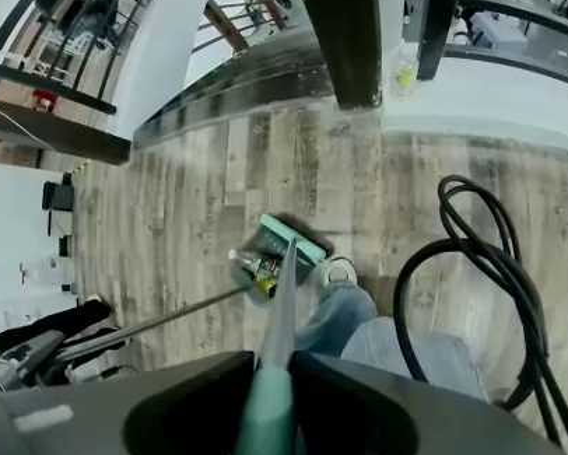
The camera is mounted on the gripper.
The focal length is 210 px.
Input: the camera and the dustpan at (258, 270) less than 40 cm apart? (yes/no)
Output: No
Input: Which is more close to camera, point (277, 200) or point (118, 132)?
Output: point (277, 200)
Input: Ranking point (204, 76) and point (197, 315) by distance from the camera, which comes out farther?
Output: point (204, 76)
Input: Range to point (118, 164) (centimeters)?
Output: 126.1
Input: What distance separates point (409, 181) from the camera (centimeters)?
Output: 66.4
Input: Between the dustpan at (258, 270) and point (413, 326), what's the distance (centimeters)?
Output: 60.4
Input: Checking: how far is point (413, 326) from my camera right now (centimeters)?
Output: 62.2
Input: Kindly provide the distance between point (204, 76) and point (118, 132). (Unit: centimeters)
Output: 105.9
